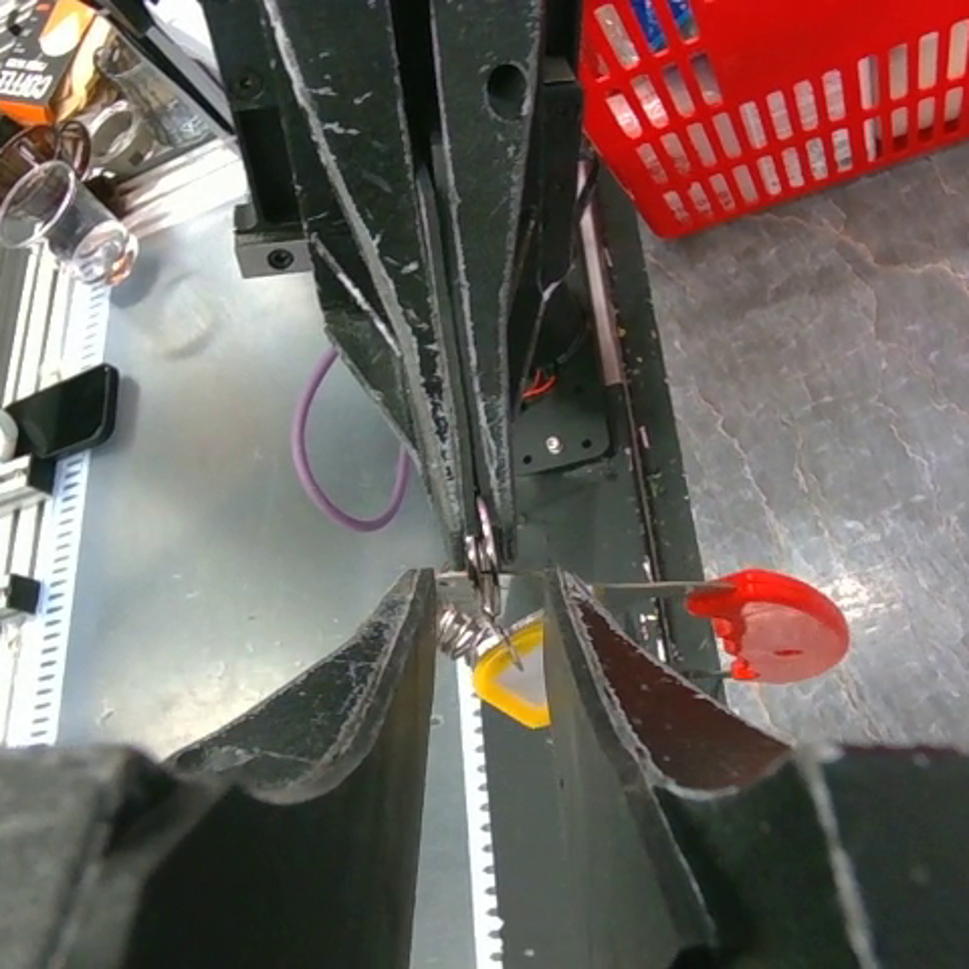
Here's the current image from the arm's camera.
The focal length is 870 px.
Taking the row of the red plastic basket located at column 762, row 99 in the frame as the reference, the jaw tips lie below it.
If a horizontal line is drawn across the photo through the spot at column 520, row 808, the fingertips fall above it.
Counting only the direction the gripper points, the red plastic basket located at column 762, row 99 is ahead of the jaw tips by 0.372m.
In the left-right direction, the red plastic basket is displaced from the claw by 0.146m to the right.
